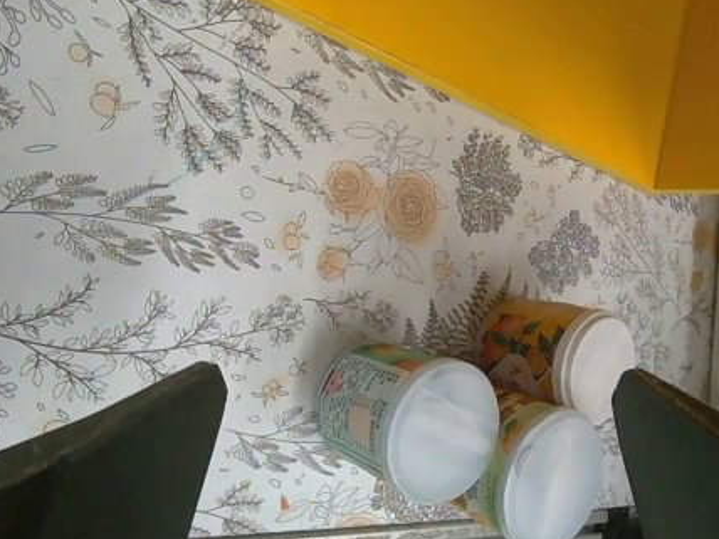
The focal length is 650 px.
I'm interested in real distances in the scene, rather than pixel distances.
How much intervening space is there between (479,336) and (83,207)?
0.759 ft

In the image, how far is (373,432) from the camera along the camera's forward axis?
29.2 centimetres

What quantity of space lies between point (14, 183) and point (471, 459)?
0.22m

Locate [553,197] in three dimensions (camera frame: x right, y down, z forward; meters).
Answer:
(0.130, -0.048, 0.429)

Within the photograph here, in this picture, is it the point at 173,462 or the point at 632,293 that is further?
the point at 632,293

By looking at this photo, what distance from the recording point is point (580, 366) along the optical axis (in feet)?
1.12

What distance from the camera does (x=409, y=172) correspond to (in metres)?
0.36

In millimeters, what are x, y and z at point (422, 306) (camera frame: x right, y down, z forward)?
(37, 21, 373)

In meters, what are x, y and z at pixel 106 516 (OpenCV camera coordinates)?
(-0.038, 0.038, 0.102)

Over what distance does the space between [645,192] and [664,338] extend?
0.419 feet

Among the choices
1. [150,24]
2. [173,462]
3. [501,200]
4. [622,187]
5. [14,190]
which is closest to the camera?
[173,462]

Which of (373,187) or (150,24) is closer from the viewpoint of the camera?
(150,24)

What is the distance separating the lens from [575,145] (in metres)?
0.42

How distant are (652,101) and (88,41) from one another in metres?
0.37

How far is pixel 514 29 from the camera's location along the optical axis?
1.241 ft

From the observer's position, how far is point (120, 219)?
0.28 metres

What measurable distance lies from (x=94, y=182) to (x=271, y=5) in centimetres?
11.0

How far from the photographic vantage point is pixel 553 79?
0.40 meters

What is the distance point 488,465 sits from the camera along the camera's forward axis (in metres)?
0.31

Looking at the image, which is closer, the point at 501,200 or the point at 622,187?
the point at 501,200

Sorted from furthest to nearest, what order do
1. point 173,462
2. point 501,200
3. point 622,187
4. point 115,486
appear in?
point 622,187 → point 501,200 → point 173,462 → point 115,486

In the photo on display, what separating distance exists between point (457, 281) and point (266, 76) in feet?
0.52

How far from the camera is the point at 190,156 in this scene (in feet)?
0.97
